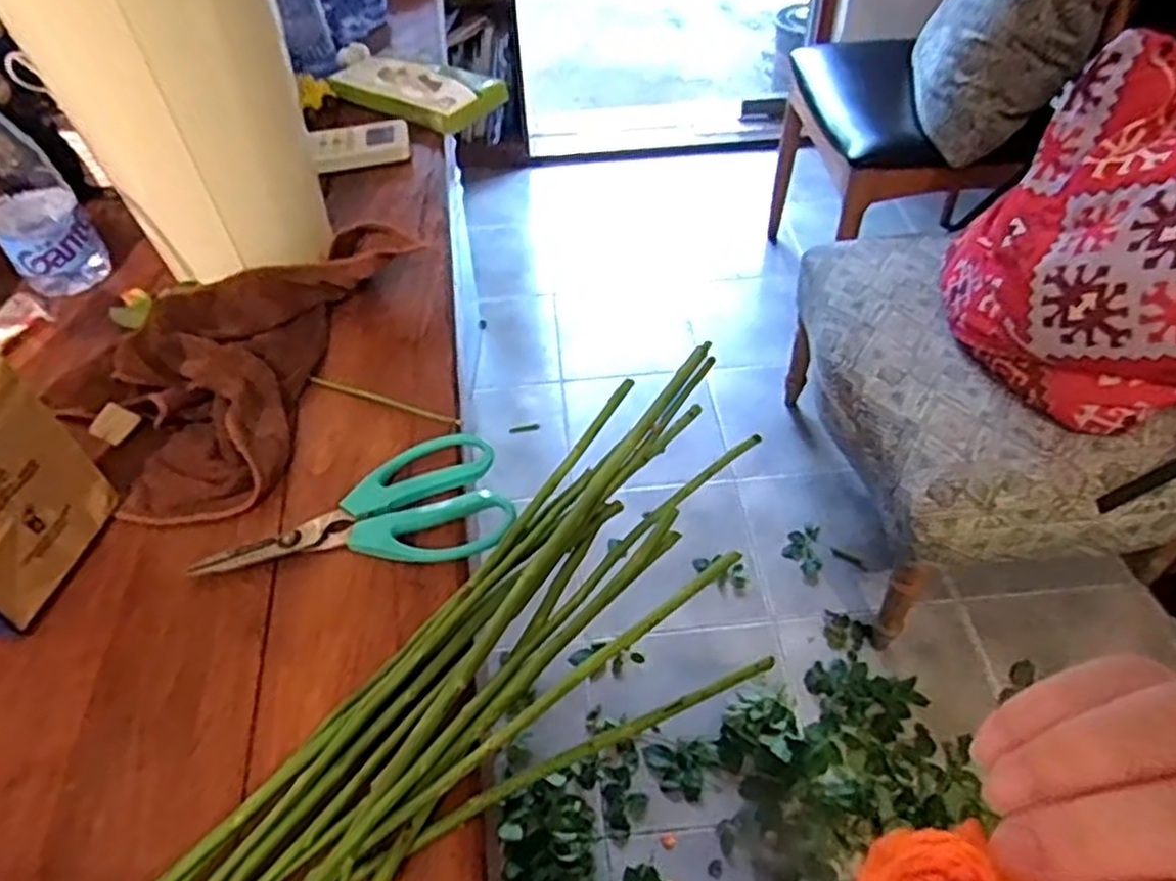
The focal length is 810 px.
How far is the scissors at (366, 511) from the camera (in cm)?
47.2
